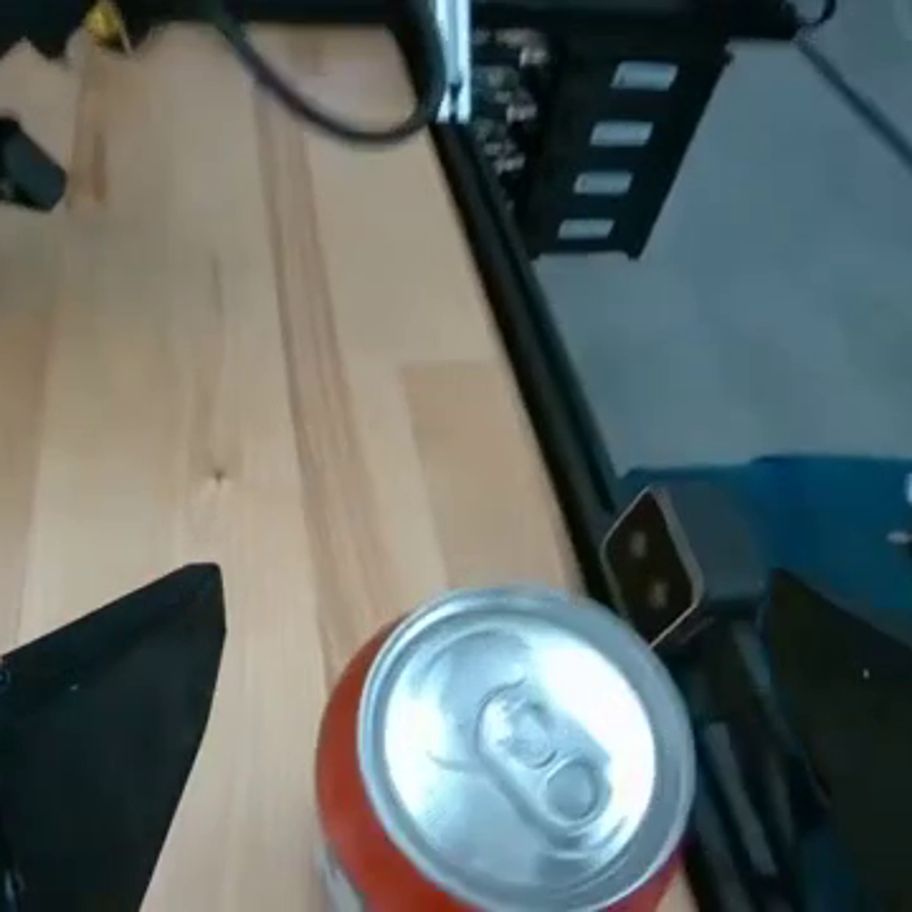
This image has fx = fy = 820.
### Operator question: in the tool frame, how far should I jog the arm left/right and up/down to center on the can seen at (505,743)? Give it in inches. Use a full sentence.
The in-plane displacement from the gripper axis to the can seen at (505,743) amounts to 0.3 inches to the right and 1.2 inches down.

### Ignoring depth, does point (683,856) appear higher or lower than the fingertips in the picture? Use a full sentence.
Point (683,856) is lower in the picture.

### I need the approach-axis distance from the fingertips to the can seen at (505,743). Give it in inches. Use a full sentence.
The approach depth from the fingertips to the can seen at (505,743) is about 0.4 inches.

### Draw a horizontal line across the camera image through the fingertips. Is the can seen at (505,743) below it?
Yes.

